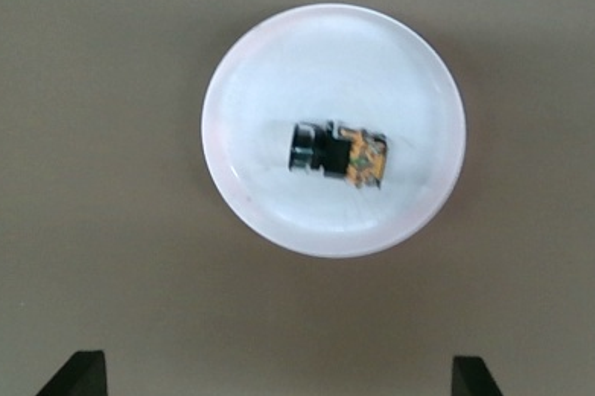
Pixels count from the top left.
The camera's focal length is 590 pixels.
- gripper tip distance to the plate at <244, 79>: 280mm
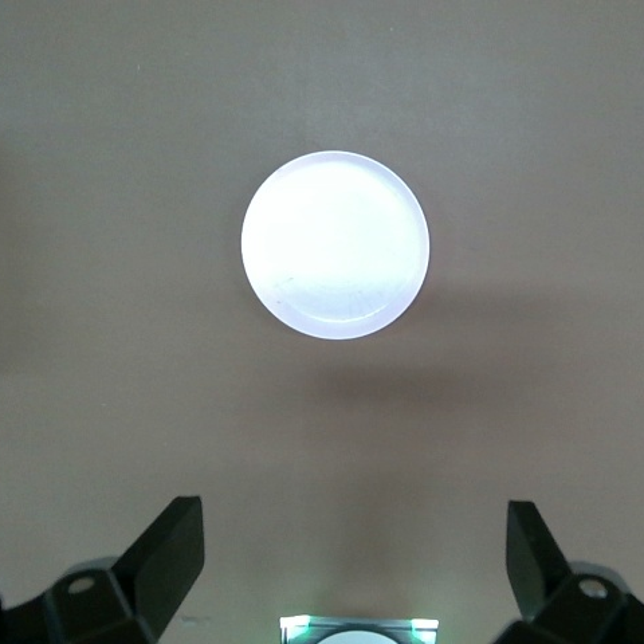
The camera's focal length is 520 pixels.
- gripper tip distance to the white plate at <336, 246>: 388mm
